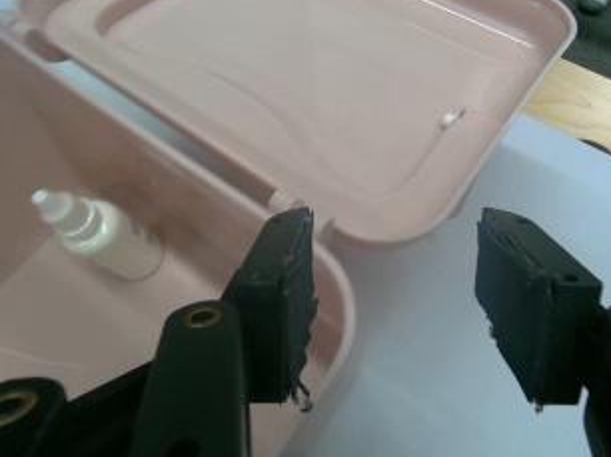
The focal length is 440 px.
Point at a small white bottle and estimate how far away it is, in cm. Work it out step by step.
Location: (98, 232)
Edges: (82, 257), (109, 203)
Span in the image = √((109 − 82)² + (257 − 203)²) = 60 px
Actual span ≈ 2.9 cm
Distance from the camera = focal length × actual span / span in the image = 440 × 2.9 / 60 = 21.3 cm
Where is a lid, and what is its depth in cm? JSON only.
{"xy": [352, 82], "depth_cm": 20.0}
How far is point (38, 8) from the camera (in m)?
0.206
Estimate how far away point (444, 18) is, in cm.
21.8
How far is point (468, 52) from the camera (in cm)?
20.7
